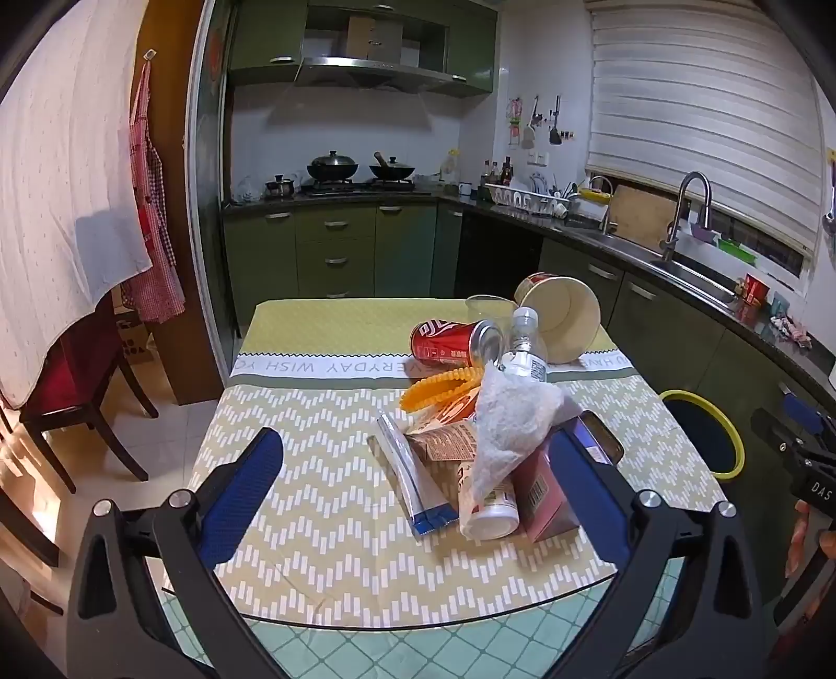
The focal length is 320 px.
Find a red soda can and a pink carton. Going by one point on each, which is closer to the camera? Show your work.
Red soda can: at (445, 342), depth ≈ 37.7 cm
Pink carton: at (547, 515), depth ≈ 20.2 cm
Compare the depths: 20.2 < 37.7
Closer: pink carton
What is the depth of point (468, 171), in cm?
217.8
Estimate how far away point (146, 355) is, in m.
1.431
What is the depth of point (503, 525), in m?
0.209
